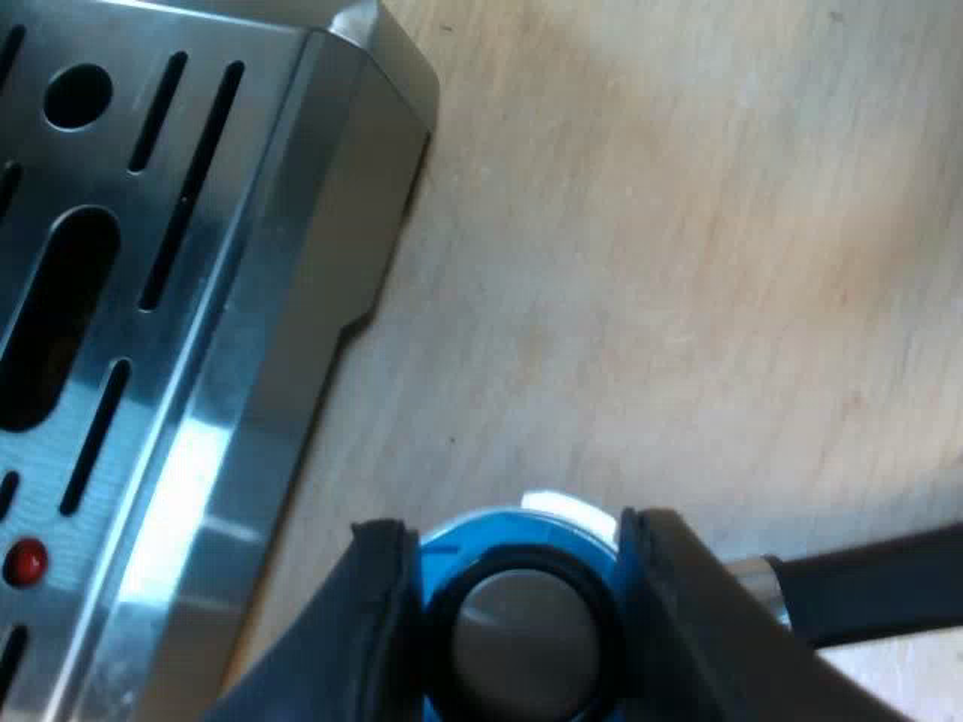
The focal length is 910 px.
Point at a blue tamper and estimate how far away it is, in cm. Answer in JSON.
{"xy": [512, 624], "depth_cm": 10.9}
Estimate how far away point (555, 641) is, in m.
0.108
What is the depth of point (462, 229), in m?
0.272
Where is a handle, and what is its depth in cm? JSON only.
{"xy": [880, 579], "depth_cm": 20.0}
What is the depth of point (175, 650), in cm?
20.3
